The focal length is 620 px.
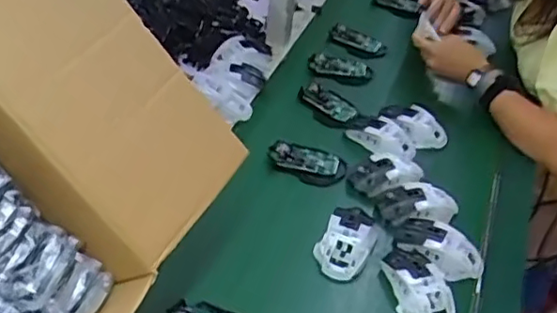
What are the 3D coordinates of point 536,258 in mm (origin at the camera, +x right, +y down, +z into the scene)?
(504, 198, 1219)

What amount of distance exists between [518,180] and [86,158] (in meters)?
0.767

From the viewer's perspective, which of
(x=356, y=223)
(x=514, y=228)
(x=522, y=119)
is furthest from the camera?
(x=514, y=228)

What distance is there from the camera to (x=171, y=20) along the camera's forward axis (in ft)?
3.840

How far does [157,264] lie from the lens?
1.900 feet

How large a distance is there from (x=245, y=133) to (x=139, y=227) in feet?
1.301

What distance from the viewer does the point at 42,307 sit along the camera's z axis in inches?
20.92

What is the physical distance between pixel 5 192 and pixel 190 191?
172 millimetres

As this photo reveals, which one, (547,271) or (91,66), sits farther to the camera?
(547,271)

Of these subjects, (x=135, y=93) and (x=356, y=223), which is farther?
(x=356, y=223)

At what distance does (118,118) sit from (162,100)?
0.054m

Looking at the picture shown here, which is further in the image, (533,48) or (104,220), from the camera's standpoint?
(533,48)

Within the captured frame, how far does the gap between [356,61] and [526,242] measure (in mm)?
476

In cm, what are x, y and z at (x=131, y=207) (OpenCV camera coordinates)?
(-13.7, 4.7, 57.8)

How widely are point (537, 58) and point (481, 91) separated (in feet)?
0.583

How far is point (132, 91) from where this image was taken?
609 millimetres

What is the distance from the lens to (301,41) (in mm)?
1123

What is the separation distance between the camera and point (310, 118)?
1001mm

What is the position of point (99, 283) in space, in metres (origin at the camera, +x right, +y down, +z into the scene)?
(-0.167, 0.118, 0.581)

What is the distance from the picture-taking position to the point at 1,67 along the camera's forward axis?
1.700ft

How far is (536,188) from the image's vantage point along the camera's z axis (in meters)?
1.092

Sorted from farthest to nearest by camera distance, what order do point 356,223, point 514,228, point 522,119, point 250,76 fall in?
point 514,228
point 250,76
point 522,119
point 356,223

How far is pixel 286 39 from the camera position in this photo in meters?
1.175
